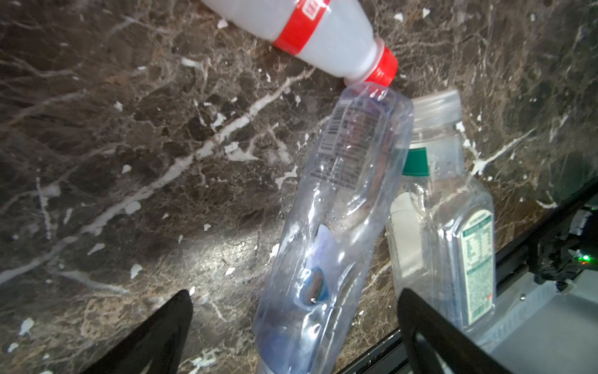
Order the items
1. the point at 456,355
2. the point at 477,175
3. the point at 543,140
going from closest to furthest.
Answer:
the point at 456,355 < the point at 477,175 < the point at 543,140

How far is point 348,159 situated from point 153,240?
0.121 metres

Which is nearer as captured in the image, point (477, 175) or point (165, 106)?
point (165, 106)

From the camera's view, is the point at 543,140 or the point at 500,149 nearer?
the point at 500,149

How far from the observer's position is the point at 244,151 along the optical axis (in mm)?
135

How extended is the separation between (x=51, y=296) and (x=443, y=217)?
0.227 m

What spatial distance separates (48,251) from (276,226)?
0.403ft

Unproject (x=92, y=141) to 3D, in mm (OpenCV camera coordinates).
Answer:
(-104, -20, 109)

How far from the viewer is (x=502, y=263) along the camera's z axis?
0.857ft

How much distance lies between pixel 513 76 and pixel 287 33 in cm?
26.2

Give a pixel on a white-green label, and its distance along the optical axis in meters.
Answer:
(478, 265), 0.139 meters

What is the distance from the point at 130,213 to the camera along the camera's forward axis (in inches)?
4.69

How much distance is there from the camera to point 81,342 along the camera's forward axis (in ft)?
0.393

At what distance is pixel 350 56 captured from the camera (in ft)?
0.382

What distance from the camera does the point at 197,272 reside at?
136 millimetres

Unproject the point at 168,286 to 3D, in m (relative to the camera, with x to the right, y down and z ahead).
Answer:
(-0.079, 0.062, 0.131)

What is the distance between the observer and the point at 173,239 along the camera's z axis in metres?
0.129

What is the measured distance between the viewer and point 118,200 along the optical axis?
0.381 ft
